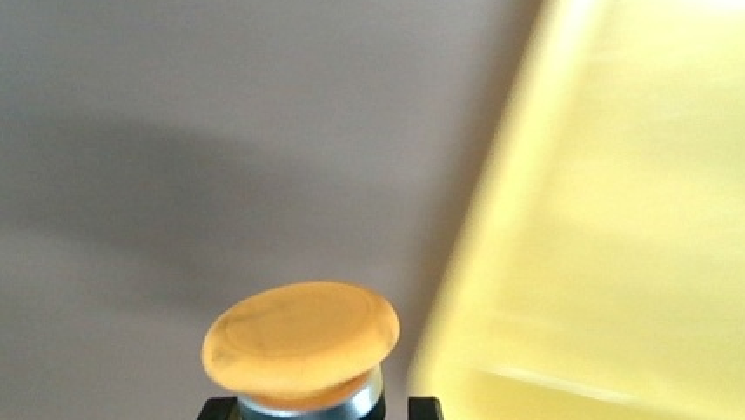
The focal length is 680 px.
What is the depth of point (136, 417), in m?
0.313
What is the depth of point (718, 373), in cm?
30.1
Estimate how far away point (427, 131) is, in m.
0.262
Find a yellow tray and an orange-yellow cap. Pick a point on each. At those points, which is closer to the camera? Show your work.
Yellow tray: at (677, 314), depth ≈ 29.0 cm
Orange-yellow cap: at (302, 344), depth ≈ 12.8 cm
Depths: 12.8 < 29.0
Answer: orange-yellow cap
